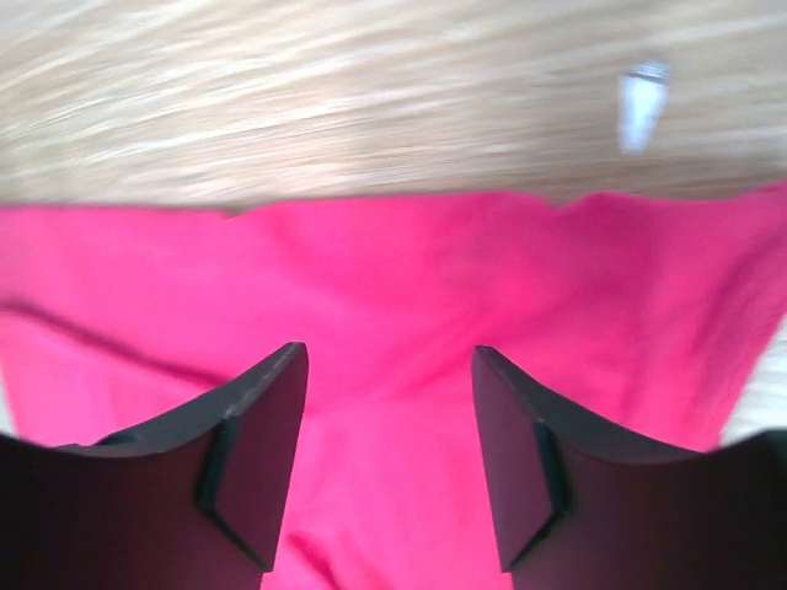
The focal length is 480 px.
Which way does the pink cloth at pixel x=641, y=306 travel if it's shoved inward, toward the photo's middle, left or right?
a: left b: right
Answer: a
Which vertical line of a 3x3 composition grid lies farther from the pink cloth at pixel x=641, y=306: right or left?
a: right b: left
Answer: b
